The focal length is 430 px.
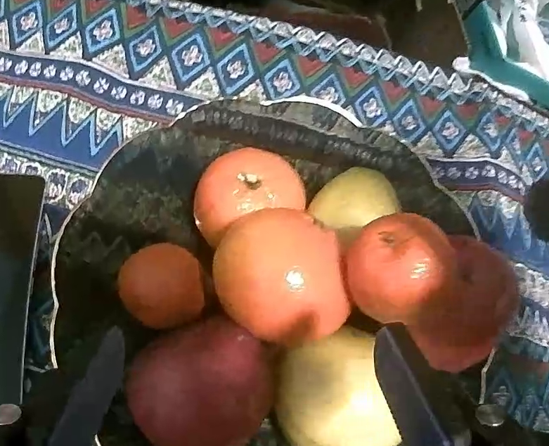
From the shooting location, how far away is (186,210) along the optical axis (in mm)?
267

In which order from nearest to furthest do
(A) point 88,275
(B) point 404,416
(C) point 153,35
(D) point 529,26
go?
(B) point 404,416 < (A) point 88,275 < (C) point 153,35 < (D) point 529,26

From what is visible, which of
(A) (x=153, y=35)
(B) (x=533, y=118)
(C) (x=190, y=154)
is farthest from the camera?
(B) (x=533, y=118)

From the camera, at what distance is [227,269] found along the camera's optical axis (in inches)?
7.21

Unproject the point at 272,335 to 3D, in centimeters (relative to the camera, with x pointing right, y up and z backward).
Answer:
(-0.1, -4.9, -18.5)

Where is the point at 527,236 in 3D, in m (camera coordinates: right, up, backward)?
(0.203, -0.012, -0.303)

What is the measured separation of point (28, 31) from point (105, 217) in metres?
0.170

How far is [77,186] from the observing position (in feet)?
0.855

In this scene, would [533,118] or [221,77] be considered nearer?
[221,77]

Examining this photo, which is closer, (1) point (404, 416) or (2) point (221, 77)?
(1) point (404, 416)

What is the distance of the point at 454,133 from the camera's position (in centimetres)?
32.8

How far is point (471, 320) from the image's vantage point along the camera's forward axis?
0.185 meters

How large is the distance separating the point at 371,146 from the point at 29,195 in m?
0.219

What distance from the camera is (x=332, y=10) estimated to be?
2.398 feet

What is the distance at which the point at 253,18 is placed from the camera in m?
0.317

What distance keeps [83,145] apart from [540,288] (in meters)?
0.355

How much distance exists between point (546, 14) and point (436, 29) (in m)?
0.172

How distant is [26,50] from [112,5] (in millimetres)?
76

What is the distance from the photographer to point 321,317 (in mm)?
180

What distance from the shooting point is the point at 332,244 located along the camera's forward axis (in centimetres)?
18.3

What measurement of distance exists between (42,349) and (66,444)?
0.568 feet

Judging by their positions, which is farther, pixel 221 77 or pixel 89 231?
pixel 221 77

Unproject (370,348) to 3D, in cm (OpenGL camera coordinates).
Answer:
(4.7, -6.0, -19.9)
